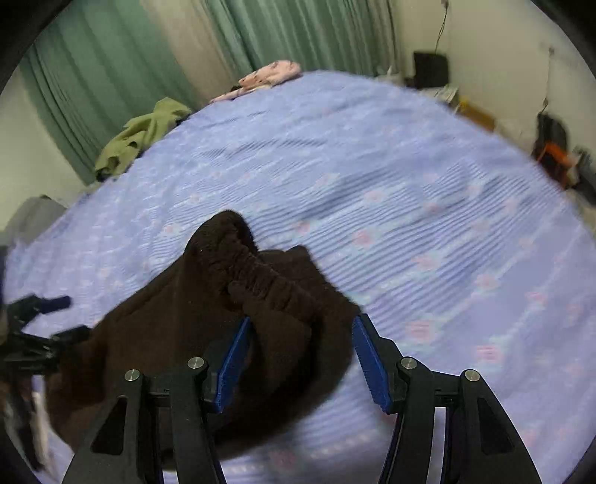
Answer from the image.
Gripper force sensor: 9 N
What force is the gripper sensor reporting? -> 9 N
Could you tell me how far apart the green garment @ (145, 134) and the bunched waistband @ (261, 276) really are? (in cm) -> ~100.9 cm
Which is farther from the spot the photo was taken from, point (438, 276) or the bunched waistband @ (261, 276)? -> Point (438, 276) is more distant.
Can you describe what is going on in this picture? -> A black gripper with blue pads on its fingers is over a bed, next to a crumpled dark brown garment. The bed has a pale blue-purple patterned sheet, with a green cloth and a pink cloth near its far edge. Curtains hang behind it, and some dark items sit along the wall on the right.
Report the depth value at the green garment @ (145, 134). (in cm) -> It's 71.0 cm away.
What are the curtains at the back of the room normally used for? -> They are normally used to block light and give privacy.
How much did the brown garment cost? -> Can't tell from the photo.
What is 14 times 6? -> 84
